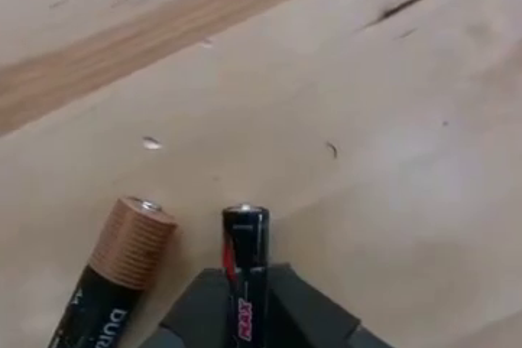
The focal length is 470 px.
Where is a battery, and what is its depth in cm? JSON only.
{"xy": [119, 275], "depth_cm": 8.1}
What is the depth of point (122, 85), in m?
0.086
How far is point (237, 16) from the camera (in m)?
0.083
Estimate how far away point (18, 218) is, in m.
0.090
